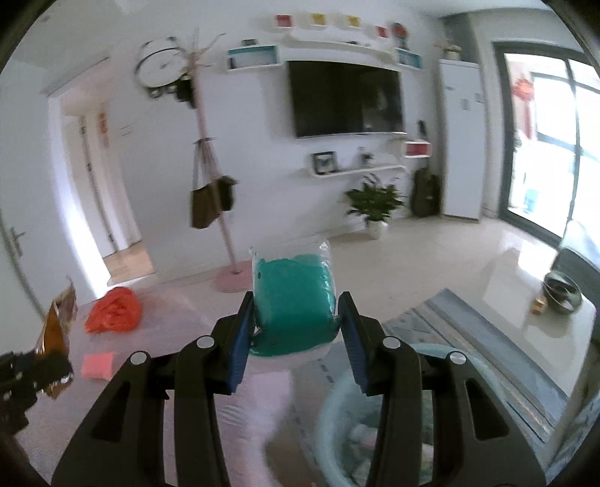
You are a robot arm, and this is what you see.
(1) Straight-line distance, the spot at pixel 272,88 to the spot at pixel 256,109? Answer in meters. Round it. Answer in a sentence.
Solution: It's about 0.2 metres.
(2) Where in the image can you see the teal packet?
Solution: 294,300
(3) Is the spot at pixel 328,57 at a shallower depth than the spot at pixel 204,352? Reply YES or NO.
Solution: NO
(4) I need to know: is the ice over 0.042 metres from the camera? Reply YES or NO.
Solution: I can't find the ice in this picture.
